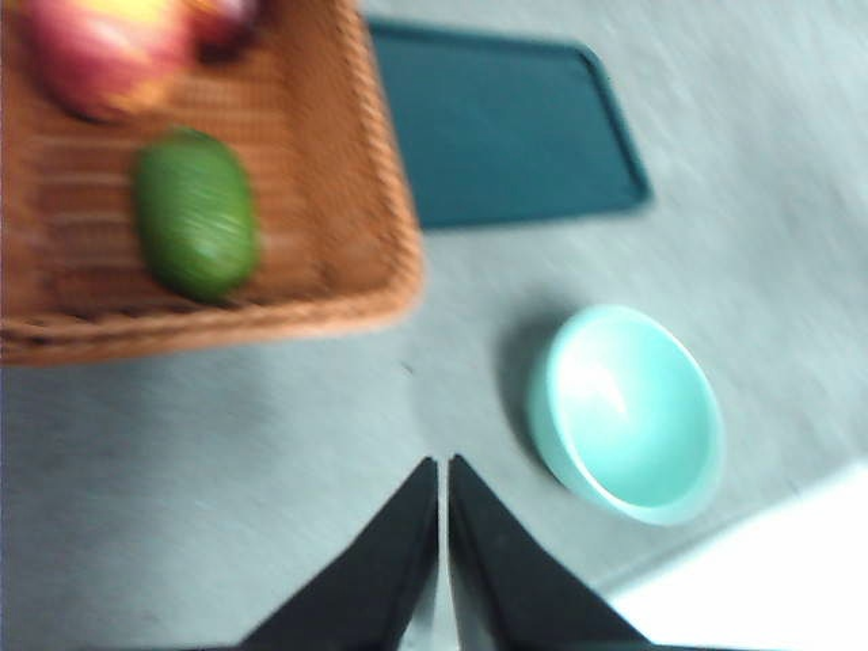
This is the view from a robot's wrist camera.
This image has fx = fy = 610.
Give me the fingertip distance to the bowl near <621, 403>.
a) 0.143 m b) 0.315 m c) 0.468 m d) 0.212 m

b

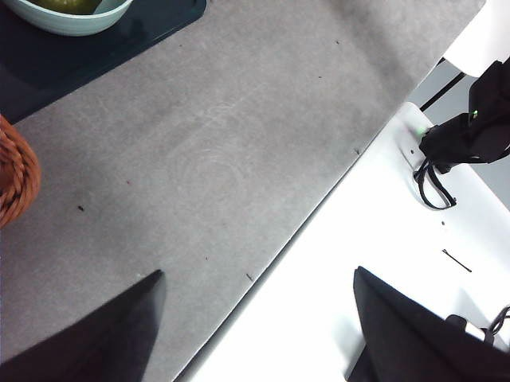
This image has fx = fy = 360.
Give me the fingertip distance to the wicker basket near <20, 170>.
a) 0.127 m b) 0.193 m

b

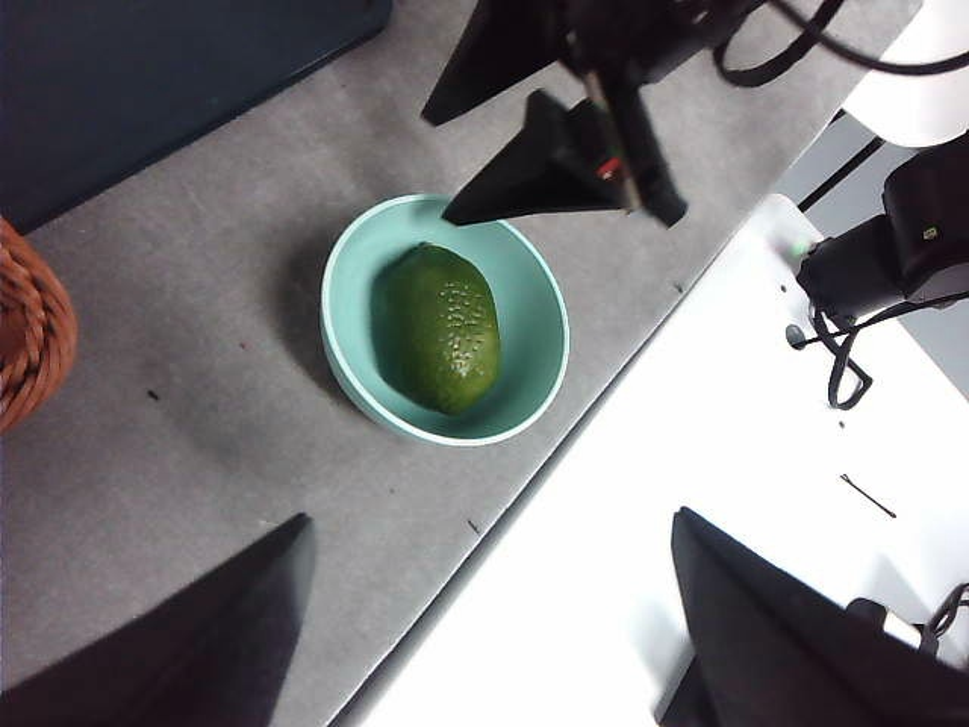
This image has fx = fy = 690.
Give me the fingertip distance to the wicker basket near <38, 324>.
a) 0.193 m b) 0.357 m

a

